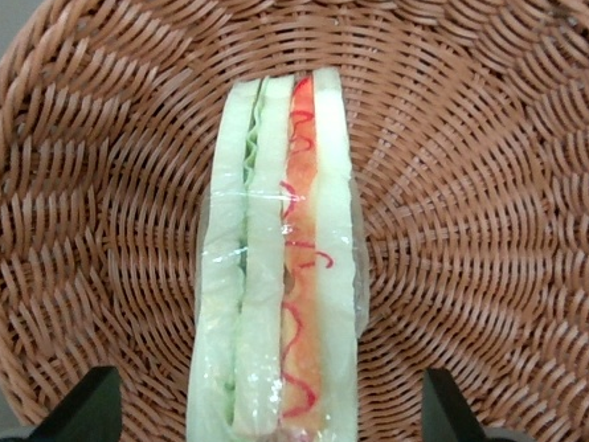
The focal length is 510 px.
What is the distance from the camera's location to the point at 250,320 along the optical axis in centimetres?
15.3

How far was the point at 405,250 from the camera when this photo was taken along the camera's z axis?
243mm

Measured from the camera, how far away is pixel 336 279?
0.160 meters

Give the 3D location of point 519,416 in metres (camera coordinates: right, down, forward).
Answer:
(0.106, 0.092, 0.238)

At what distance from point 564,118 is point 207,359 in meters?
0.175

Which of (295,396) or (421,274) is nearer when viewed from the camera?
(295,396)

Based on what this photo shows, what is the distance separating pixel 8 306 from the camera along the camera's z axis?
0.221 metres

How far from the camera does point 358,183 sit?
23.3 cm

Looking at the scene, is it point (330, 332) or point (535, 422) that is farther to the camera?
point (535, 422)

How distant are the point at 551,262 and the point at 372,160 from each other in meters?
0.100

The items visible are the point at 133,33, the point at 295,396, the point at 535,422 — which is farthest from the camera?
the point at 535,422

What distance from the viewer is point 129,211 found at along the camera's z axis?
0.247 m

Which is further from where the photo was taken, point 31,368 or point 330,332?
point 31,368

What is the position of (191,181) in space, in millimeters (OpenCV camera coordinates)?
(-47, -18, 238)

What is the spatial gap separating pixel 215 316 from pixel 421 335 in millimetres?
132

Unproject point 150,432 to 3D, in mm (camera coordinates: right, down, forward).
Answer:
(-70, 102, 252)

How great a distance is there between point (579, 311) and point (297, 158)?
0.494 ft

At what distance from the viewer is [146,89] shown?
232mm

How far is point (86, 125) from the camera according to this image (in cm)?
22.4

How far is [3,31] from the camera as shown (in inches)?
9.59

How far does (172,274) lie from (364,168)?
0.105 meters

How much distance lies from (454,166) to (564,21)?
7.2 cm

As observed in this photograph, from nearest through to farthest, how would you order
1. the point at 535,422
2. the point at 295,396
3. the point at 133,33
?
the point at 295,396 < the point at 133,33 < the point at 535,422
